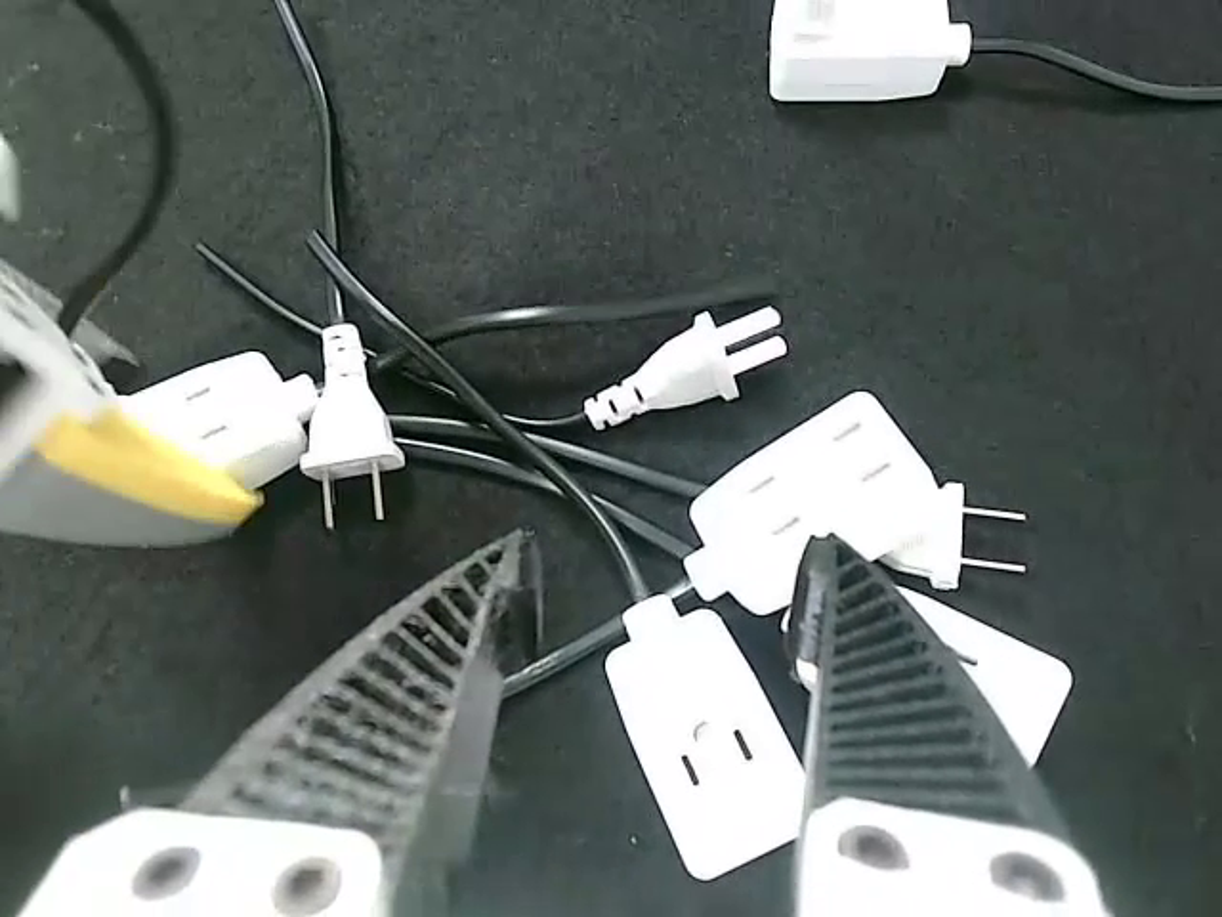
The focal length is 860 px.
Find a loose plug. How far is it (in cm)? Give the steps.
Location: (692, 362)
Edge pixels: (638, 415), (775, 311)
Apparent span = √((775 - 638)² + (415 - 311)²) = 172 px
Physical span ≈ 4.3 cm
Depth = focal length × physical span / apparent span = 860 × 4.3 / 172 = 21.5 cm
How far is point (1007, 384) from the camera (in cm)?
22.4
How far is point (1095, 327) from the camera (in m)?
0.229
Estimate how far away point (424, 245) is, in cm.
24.7
